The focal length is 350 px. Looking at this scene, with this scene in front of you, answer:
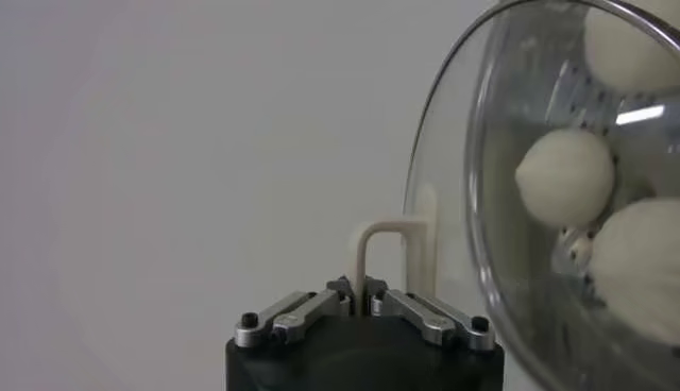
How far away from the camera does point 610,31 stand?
0.20 m

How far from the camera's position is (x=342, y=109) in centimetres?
51.5

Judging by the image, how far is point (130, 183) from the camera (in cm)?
50.8

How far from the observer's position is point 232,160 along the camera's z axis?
512mm

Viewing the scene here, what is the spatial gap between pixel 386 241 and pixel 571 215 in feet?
0.95

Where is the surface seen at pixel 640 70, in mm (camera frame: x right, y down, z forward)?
(175, -74, 203)

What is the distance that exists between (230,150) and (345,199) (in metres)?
0.18

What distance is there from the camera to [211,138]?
1.673ft

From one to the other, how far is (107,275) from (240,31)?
15.98 inches

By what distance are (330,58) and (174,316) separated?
44.1cm

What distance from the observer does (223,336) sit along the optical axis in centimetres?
51.3

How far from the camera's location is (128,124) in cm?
50.7

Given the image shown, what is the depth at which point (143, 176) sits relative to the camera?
509mm

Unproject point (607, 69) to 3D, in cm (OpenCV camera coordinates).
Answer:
(16.7, -8.0, 21.7)

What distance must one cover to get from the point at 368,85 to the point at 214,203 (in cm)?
28.5

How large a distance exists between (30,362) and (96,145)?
1.099 feet

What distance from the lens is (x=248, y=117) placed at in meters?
0.51

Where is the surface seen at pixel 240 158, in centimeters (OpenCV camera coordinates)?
(-14.8, -5.6, 51.2)
